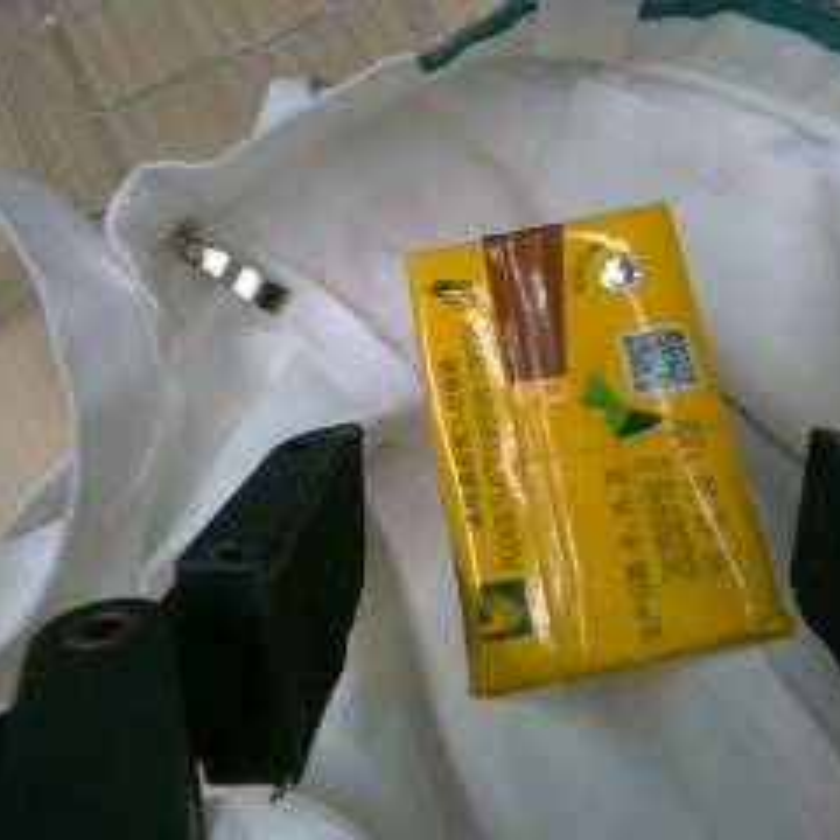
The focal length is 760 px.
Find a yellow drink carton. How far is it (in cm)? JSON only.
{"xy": [614, 568], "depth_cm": 9.9}
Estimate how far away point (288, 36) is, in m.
0.28
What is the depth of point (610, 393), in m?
0.11
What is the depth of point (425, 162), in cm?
22.8
